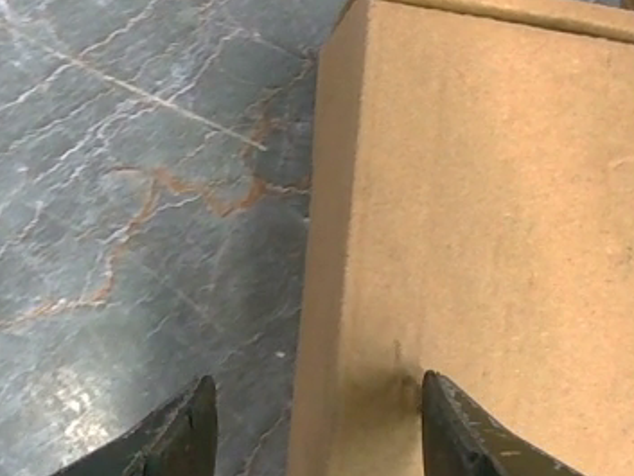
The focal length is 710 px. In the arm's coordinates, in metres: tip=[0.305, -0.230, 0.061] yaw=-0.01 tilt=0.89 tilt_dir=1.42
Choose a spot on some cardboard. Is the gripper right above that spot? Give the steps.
Cardboard: at (525, 149)
Spot straight below the gripper: (312, 394)
Error right in the picture ~ 0.045 m
Error up in the picture ~ 0.053 m
Picture right, in the arm's axes = (cos(yaw), sin(yaw)) = (cos(-0.01), sin(-0.01)) = (1.000, -0.010)
Picture up, in the arm's axes = (-sin(yaw), cos(yaw)) = (0.010, 1.000)
Move = error right * picture right + error up * picture up = 0.045 * (1.000, -0.010) + 0.053 * (0.010, 1.000) = (0.046, 0.053) m
Goal = tip + move = (0.305, -0.230) + (0.046, 0.053) = (0.351, -0.177) m
Length of the move = sqrt(0.046**2 + 0.053**2) = 0.070 m
Lined up (within 0.02 m)? 0.070 >= 0.02, so no
